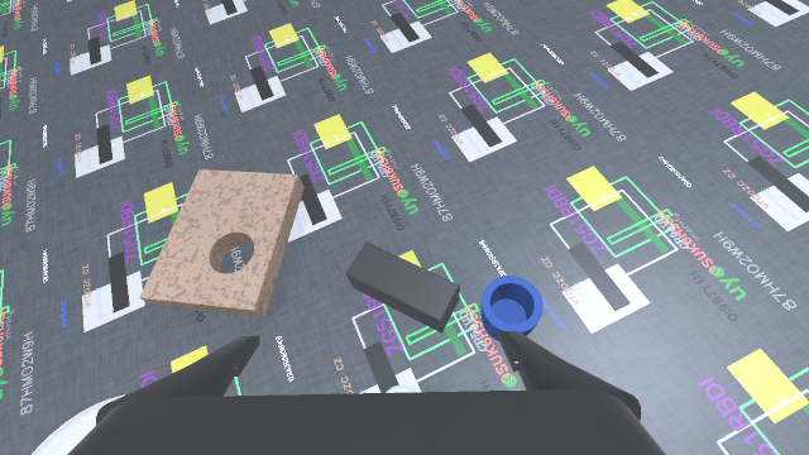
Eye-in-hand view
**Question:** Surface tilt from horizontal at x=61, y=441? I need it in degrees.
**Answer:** 21

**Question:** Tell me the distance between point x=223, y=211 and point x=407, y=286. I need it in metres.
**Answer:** 0.16

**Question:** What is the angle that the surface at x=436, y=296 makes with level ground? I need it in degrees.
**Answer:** 0

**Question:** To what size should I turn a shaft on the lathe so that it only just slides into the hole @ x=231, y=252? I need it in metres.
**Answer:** 0.03

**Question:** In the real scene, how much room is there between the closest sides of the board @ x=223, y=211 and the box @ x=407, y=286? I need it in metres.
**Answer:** 0.06

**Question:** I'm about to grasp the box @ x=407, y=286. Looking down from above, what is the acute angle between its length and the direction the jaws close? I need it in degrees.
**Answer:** 30

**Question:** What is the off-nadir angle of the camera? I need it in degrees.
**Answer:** 30

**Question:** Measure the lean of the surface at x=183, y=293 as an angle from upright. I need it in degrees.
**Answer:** 90

